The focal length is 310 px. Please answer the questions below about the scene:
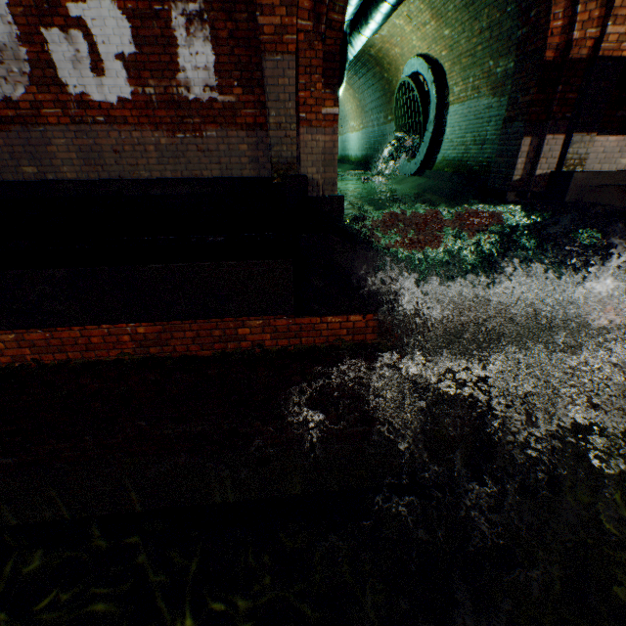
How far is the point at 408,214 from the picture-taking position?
6953 mm

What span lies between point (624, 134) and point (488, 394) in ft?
16.9

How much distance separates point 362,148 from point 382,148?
3906 millimetres

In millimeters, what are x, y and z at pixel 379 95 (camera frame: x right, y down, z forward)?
(2945, -9707, 13961)

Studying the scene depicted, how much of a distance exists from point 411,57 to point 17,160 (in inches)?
431

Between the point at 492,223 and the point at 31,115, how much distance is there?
7.30 meters

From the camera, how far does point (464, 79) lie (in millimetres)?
7941

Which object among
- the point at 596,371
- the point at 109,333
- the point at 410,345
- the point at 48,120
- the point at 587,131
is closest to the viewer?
the point at 109,333

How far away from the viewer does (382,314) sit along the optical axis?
3990 millimetres

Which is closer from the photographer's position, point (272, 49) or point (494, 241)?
point (272, 49)

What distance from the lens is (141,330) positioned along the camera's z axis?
3.74 m

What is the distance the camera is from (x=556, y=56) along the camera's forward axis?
192 inches

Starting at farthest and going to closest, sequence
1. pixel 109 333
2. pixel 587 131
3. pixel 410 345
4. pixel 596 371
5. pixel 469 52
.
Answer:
pixel 469 52 > pixel 587 131 > pixel 596 371 > pixel 410 345 > pixel 109 333

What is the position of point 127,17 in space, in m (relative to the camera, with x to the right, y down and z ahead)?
(-2.45, -3.90, 4.13)

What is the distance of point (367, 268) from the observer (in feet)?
11.8

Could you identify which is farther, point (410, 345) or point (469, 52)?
point (469, 52)

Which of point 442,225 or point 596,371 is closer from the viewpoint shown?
point 596,371

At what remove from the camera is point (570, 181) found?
513cm

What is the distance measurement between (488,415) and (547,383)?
1.02m

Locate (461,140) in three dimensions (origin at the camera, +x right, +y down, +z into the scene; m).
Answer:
(3.94, -4.58, 8.31)

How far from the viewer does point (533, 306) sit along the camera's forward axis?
174 inches

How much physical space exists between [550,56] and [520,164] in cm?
153

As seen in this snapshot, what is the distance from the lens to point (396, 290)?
375 centimetres
